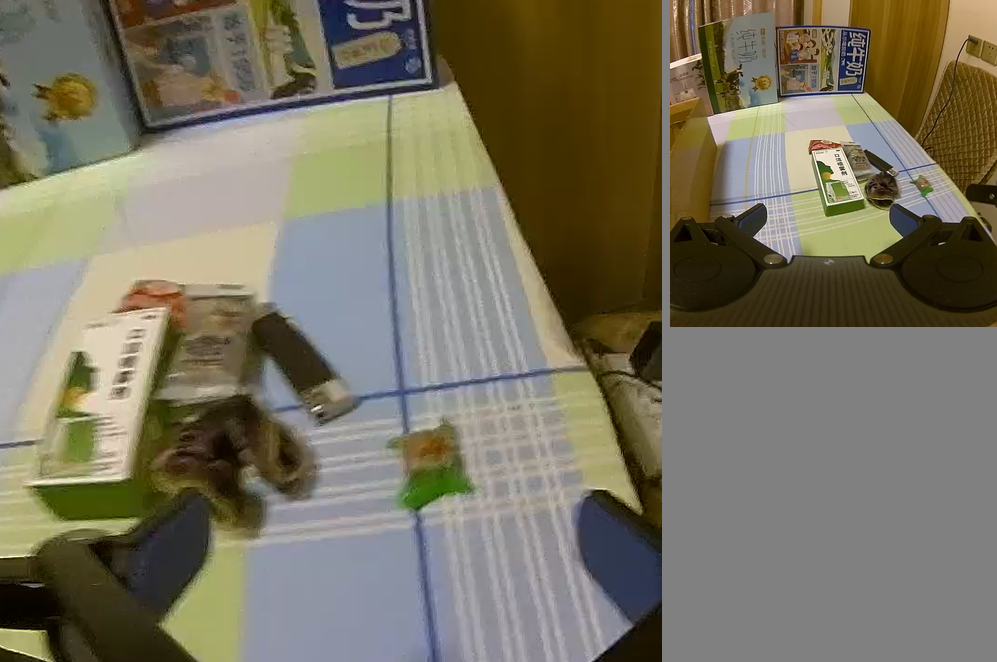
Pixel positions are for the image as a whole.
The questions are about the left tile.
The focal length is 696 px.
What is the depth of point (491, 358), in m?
0.35
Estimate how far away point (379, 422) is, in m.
0.33
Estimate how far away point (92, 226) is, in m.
0.51
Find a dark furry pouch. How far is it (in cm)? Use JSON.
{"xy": [238, 458], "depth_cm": 29.9}
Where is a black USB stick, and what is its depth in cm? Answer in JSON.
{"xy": [307, 374], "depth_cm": 34.9}
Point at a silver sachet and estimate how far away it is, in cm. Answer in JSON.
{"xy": [210, 341], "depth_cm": 35.4}
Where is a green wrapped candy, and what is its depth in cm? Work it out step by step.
Position in the image: (433, 467)
Edges: (404, 475), (461, 455)
Size in pixels = sqrt((461 - 404)^2 + (475 - 455)^2) = 60 px
True size: about 2.8 cm
Distance from the camera = focal length * true size / size in pixels = 696 * 2.8 / 60 = 32.5 cm
